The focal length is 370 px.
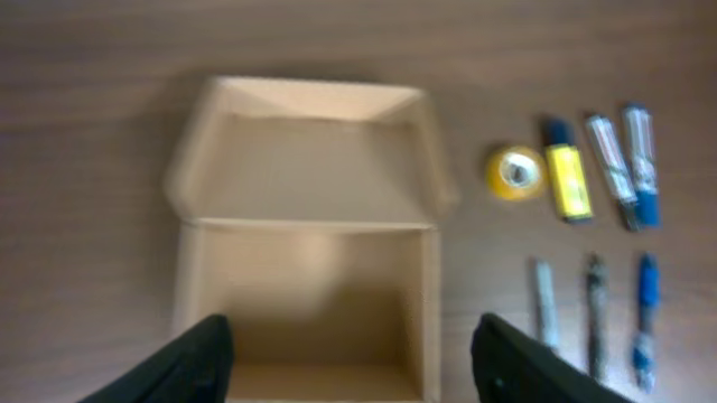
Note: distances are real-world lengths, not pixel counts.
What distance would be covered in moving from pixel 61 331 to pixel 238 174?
0.813 ft

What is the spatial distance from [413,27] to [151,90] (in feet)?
0.998

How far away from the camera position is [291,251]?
1.252ft

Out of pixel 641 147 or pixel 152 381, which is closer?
pixel 152 381

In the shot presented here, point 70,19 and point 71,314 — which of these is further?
point 70,19

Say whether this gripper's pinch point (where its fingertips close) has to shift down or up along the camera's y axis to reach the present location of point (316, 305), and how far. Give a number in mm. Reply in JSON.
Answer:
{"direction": "down", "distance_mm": 72}

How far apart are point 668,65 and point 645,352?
34.1cm

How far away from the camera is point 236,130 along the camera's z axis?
0.348 m

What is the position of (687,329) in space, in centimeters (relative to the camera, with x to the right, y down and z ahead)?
(36.1, 14.1, 39.8)

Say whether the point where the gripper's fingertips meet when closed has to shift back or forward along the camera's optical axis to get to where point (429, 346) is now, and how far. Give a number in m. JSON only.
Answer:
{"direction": "forward", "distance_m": 0.196}

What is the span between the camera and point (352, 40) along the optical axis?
1.372 feet

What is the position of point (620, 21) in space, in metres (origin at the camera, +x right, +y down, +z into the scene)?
(0.321, -0.224, 0.445)

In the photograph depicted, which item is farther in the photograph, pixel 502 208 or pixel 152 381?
pixel 502 208

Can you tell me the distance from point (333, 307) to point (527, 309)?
0.681 ft

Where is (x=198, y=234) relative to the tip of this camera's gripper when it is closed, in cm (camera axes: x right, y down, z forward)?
(-12.4, -0.9, 18.5)

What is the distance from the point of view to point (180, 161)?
38.6cm

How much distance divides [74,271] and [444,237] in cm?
38.2

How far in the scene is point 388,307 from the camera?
38.0cm

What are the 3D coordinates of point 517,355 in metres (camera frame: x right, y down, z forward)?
(0.031, 0.030, 0.071)

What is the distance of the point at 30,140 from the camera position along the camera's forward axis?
37.9 centimetres

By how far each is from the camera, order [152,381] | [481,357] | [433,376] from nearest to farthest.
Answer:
[152,381] → [481,357] → [433,376]

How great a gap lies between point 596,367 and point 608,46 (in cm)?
37.5

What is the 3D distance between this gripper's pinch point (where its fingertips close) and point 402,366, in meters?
0.305

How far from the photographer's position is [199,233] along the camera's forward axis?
28.1 cm

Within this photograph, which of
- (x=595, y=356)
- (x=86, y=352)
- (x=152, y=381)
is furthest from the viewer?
(x=595, y=356)

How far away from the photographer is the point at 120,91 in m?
0.392

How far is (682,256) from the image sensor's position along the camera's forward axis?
409mm
